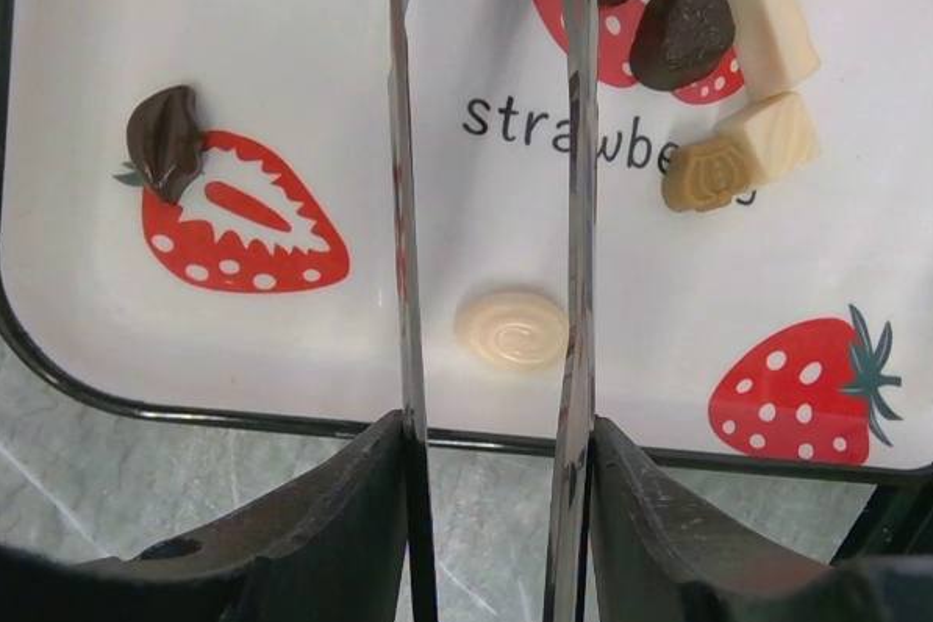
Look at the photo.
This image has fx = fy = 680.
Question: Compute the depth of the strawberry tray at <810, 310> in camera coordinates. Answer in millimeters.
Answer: Looks like 254 millimeters.

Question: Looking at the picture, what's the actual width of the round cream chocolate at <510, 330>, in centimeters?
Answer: Close to 2.6 centimeters.

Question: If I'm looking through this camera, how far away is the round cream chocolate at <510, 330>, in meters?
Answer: Somewhere near 0.220 meters.

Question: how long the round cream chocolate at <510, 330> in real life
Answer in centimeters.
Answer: around 3.7 centimeters

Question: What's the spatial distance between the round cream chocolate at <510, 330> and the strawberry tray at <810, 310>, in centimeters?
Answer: About 11.8 centimeters.

